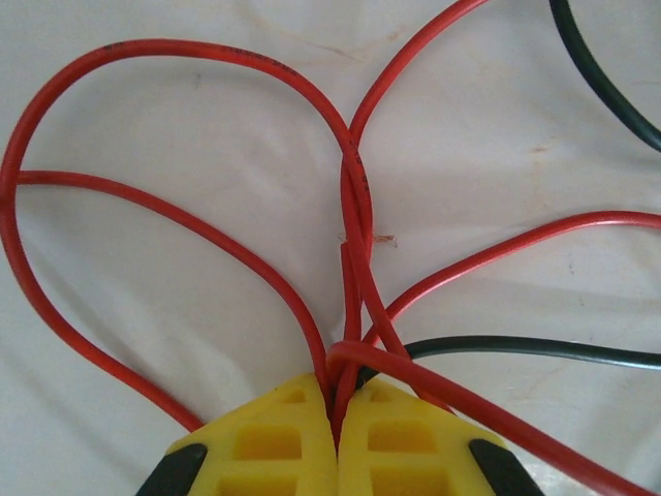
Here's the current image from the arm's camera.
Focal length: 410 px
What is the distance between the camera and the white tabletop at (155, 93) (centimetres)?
9.6 centimeters
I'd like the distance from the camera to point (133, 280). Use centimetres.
9.7 centimeters
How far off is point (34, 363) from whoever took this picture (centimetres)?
9.8 centimeters
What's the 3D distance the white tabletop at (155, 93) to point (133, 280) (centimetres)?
4.5 centimeters
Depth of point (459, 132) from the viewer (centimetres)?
9.3 centimeters
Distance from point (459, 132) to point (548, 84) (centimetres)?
2.3 centimeters
